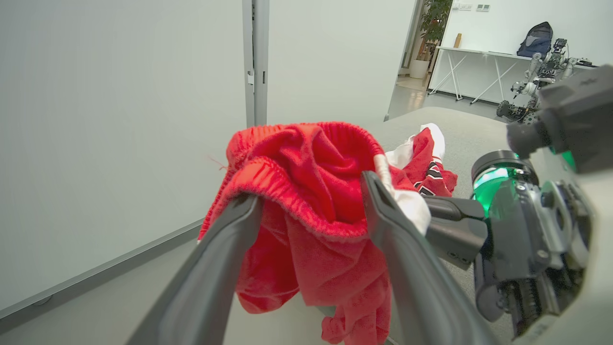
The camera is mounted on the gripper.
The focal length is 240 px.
In this photo, of the surface at (176,199) and the surface at (501,263), the more distant one is the surface at (176,199).
Between the surface at (114,62) and the surface at (238,171), the one more in the foreground is the surface at (238,171).
The surface at (270,41) lies at a distance from the surface at (114,62) of about 38 centimeters.
